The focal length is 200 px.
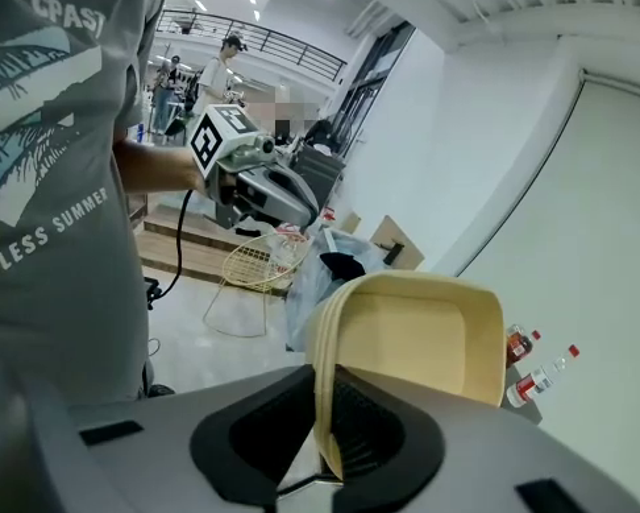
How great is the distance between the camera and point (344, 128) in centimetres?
302.6

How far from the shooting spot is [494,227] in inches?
36.17

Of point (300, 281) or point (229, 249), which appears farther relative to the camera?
point (229, 249)

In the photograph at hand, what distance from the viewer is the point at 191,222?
1711 mm

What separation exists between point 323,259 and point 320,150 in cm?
148.4

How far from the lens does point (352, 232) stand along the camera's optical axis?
2055mm

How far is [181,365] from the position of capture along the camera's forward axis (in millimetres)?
966

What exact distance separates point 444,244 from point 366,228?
0.87 metres

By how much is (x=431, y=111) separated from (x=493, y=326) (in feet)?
6.20

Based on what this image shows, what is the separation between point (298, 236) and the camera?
1.46 metres

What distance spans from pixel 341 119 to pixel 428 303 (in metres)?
3.92

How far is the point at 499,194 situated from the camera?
800 millimetres

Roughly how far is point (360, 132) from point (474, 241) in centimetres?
230.3

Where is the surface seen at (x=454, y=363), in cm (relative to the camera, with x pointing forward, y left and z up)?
(14.0, -11.9, -9.2)

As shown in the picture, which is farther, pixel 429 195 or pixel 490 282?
pixel 429 195

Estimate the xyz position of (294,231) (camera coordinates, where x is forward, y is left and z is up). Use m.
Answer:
(1.479, 0.191, 0.187)

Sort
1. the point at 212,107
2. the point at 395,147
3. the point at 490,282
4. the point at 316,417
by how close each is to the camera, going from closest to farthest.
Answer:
the point at 316,417
the point at 212,107
the point at 490,282
the point at 395,147

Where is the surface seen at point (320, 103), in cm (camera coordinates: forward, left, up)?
(384.0, 0.1, 334.0)

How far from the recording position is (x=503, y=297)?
807 millimetres

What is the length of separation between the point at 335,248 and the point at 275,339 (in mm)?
828

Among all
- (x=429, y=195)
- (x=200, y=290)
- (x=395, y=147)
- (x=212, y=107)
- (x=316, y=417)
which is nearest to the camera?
(x=316, y=417)

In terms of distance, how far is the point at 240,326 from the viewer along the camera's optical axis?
53.33 inches
